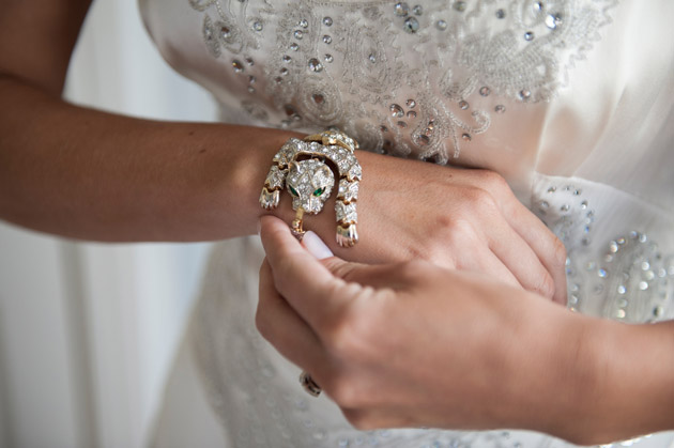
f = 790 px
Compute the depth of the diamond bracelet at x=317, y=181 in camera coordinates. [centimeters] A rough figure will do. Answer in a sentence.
In this image, the depth of the diamond bracelet at x=317, y=181 is roughly 37 cm.
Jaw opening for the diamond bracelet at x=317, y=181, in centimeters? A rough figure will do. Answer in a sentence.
The diamond bracelet at x=317, y=181 has a width of 6 cm.
